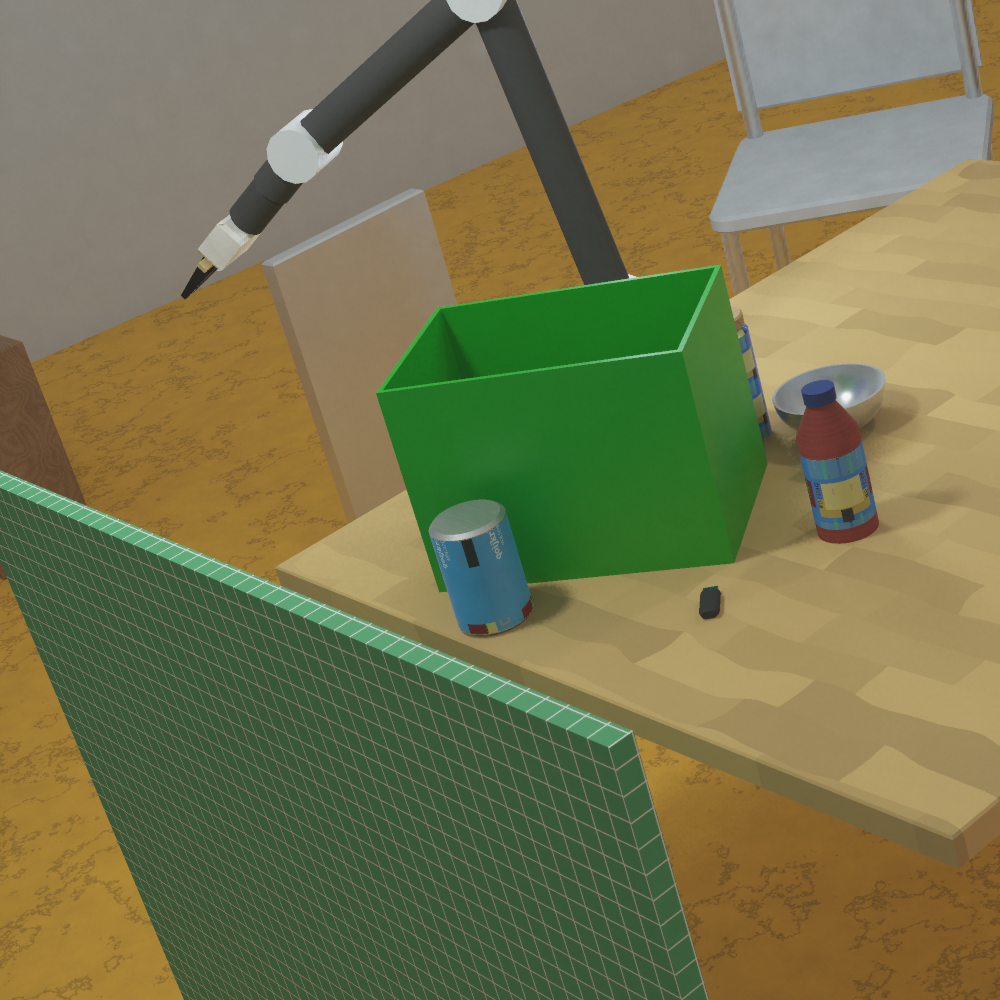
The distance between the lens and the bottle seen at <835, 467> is 189 cm.
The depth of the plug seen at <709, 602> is 188 cm.
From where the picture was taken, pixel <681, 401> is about 188 cm away.
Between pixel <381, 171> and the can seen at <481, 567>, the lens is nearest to the can seen at <481, 567>.
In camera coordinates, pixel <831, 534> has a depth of 193 cm.
